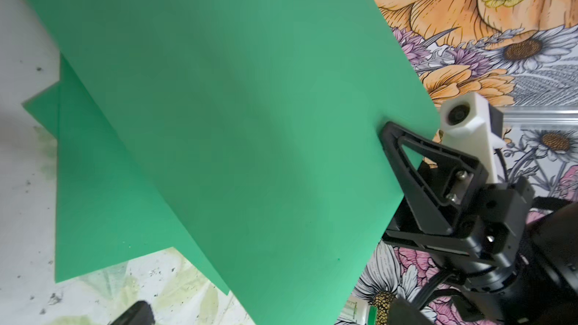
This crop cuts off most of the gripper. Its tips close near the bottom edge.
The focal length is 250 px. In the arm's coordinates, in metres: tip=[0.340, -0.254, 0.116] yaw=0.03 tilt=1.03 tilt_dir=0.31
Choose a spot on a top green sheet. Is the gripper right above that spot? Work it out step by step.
Top green sheet: pixel (234, 135)
Where the gripper would land: (124, 241)
Gap right in the picture ≈ 0.036 m
Gap up in the picture ≈ 0.060 m
Picture right, in the arm's axes = (cos(yaw), sin(yaw)) = (cos(0.03), sin(0.03)) = (1.000, 0.030)
Picture up, in the arm's axes = (-sin(yaw), cos(yaw)) = (-0.030, 1.000)
Move = gap right · picture right + gap up · picture up = 0.036 · (1.000, 0.030) + 0.060 · (-0.030, 1.000) = (0.034, 0.061) m
Target = tip + move = (0.340, -0.254) + (0.034, 0.061) = (0.374, -0.193) m
Length of the move = √(0.034² + 0.061²) = 0.070 m
Lined up (within 0.02 m)? 0.070 ≥ 0.02, so no
